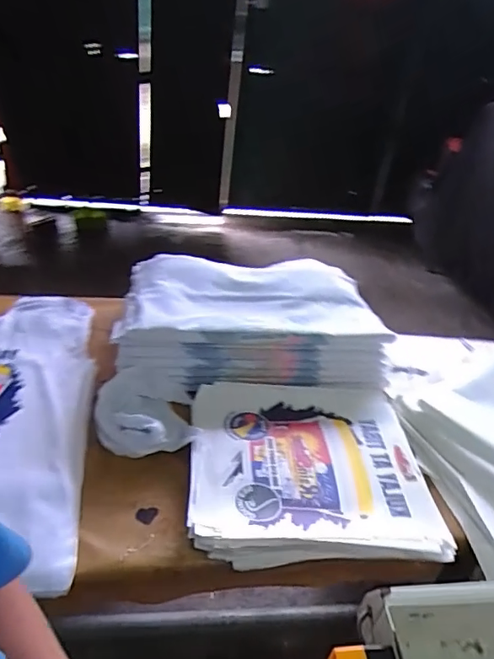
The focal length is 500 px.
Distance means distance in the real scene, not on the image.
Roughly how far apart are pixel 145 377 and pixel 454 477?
24.39 inches

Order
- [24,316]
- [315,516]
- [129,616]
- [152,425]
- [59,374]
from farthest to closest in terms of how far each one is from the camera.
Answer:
[129,616] → [24,316] → [59,374] → [152,425] → [315,516]

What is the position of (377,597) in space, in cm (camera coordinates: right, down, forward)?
(15.5, 31.9, 59.1)

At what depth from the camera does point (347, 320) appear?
1071 millimetres

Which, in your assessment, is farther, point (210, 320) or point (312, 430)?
point (210, 320)

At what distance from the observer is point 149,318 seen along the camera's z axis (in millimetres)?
1011

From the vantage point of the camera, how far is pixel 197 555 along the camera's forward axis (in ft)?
2.44

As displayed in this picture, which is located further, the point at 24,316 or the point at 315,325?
the point at 24,316

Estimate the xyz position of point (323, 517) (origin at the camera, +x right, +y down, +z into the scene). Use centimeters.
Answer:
(11.8, 29.2, 77.3)

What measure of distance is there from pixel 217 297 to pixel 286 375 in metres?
0.23

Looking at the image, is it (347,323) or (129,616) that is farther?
(129,616)

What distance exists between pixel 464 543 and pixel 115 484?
0.60 m

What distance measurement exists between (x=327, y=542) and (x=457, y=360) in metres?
0.69

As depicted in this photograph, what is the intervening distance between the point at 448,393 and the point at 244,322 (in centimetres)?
47.0

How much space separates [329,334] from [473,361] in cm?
43.6

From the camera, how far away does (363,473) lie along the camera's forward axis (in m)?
0.86

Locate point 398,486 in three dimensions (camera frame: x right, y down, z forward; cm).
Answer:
(25.8, 26.8, 84.8)

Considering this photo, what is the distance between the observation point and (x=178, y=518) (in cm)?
79.6

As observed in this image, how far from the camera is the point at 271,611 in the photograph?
1407 millimetres

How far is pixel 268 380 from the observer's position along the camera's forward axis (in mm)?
1057

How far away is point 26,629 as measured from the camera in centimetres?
36.8

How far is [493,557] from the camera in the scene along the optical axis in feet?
2.65

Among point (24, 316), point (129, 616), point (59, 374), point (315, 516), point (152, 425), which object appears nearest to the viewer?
point (315, 516)
